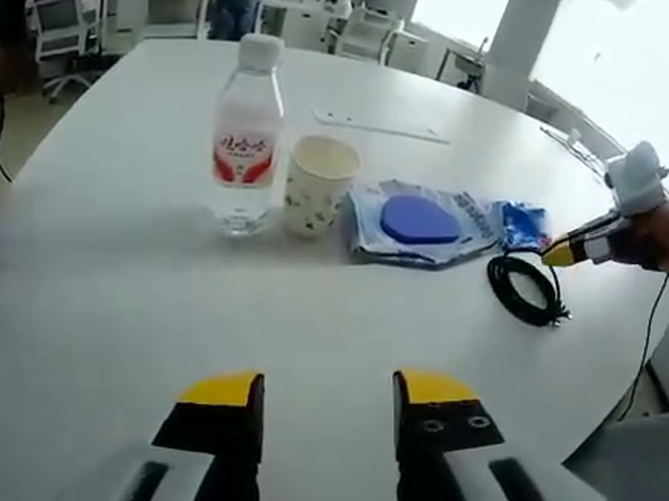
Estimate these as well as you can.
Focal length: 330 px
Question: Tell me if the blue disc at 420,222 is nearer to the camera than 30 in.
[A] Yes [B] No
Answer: [A] Yes

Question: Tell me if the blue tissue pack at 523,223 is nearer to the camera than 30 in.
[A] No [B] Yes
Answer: [B] Yes

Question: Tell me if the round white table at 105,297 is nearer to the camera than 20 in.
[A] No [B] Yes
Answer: [B] Yes

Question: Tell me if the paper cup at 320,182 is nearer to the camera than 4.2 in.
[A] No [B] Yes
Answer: [A] No

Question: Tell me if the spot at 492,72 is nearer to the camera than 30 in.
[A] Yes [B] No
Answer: [B] No

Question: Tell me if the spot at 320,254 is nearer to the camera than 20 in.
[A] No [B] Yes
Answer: [B] Yes

